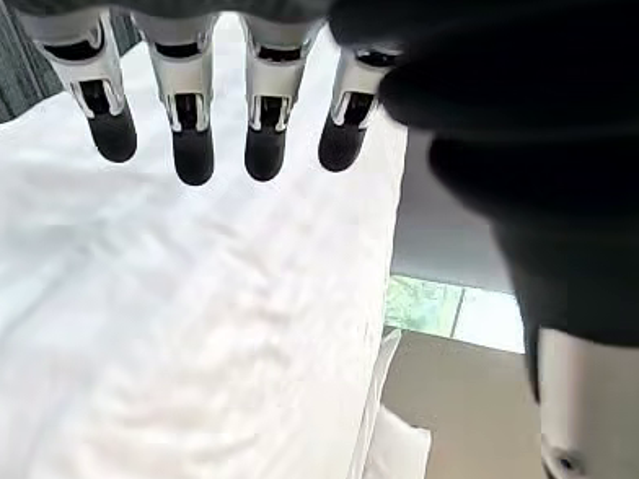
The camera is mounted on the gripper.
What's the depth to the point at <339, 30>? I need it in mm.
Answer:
70
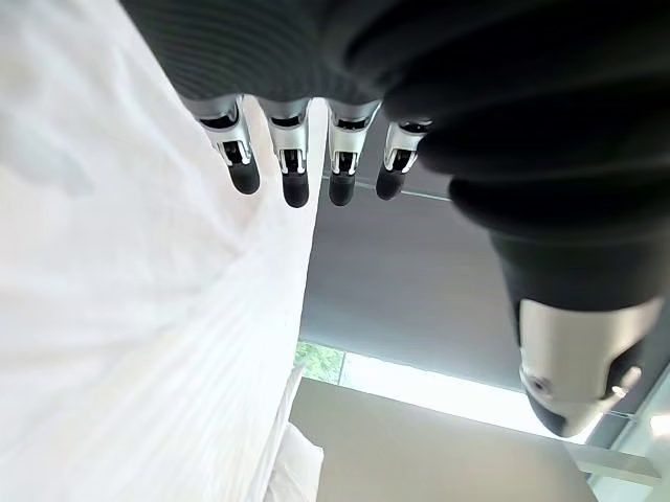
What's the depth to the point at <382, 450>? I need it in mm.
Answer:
1340
